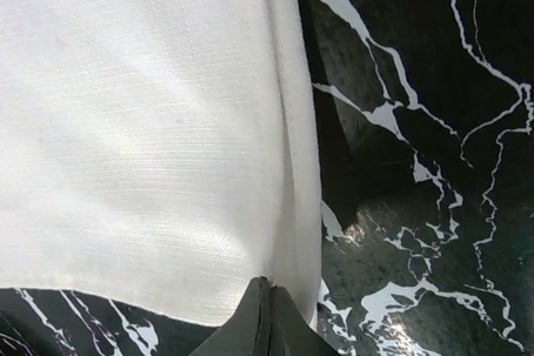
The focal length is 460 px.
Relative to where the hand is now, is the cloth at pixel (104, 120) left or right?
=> Left
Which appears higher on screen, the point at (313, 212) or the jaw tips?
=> The point at (313, 212)
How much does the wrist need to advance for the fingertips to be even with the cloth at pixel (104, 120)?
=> About 5.5 centimetres
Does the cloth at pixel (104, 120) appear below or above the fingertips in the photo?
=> Above
